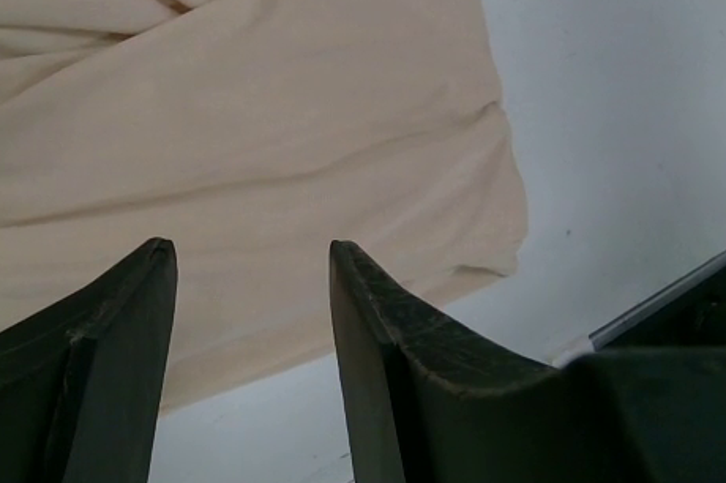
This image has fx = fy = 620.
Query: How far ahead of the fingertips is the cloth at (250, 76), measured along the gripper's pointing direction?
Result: 14.0 cm
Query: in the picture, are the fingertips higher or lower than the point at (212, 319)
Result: higher
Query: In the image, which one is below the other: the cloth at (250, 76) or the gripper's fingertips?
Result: the gripper's fingertips
